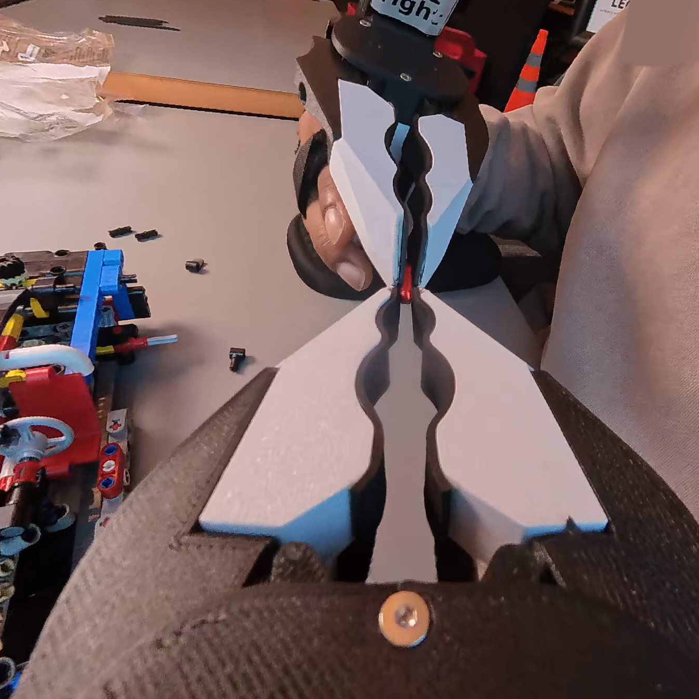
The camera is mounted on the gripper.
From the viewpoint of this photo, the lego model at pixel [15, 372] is 19.7 cm away.
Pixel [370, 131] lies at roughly 17.0 cm from the camera.
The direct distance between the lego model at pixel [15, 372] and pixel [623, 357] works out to 28.0 cm.
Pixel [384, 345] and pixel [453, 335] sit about 1.8 cm from each other.
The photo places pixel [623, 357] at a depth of 20.3 cm.
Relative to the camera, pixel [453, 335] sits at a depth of 10.4 cm.
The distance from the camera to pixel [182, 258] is 34.8 cm.
